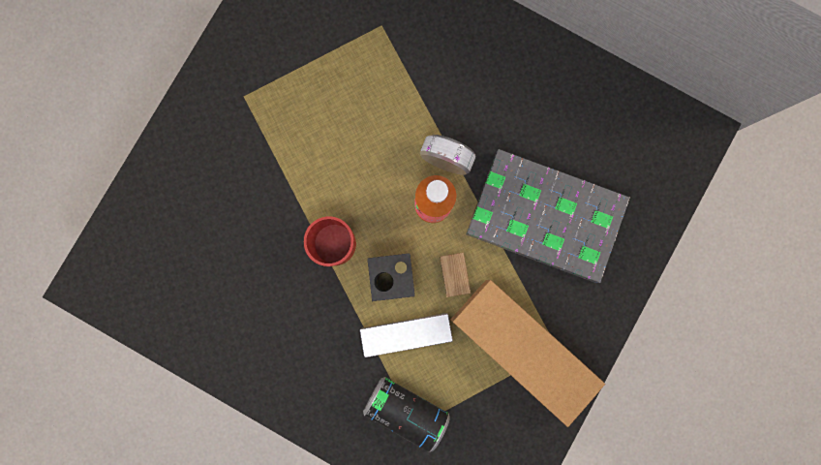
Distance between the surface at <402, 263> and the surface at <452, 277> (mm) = 110
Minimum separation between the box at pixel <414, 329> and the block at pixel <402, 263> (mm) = 36
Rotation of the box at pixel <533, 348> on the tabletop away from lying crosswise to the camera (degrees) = 42
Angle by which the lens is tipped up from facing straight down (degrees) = 5
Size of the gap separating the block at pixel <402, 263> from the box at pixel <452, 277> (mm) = 48
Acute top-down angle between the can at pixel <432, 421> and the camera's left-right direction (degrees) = 29
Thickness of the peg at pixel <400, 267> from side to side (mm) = 18
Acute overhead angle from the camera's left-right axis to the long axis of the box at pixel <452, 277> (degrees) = 80
